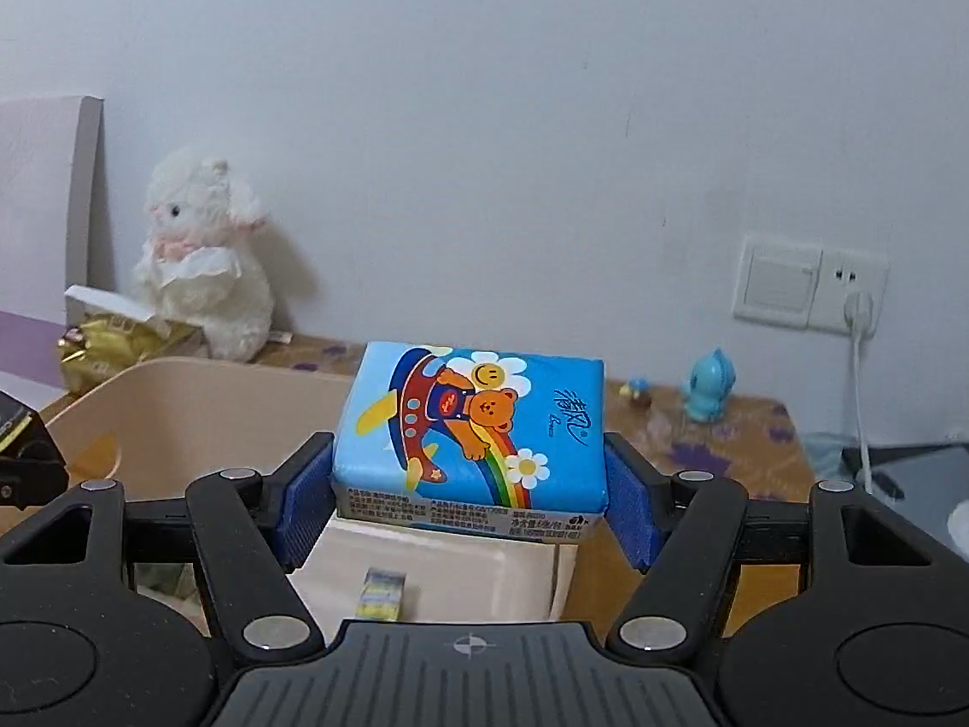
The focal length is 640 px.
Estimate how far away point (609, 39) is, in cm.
58.0
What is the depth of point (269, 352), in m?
0.703
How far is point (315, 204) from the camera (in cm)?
69.8
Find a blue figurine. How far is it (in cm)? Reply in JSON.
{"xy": [712, 377], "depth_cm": 58.8}
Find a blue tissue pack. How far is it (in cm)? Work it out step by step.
Location: (446, 438)
Endpoints: (338, 429), (602, 454)
Span in pixels = sqrt((602 - 338)^2 + (454 - 429)^2) = 265 px
Real span: about 5.5 cm
Distance from the camera = focal length * real span / span in pixels = 640 * 5.5 / 265 = 13.3 cm
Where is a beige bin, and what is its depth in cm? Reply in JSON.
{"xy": [176, 419], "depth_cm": 41.9}
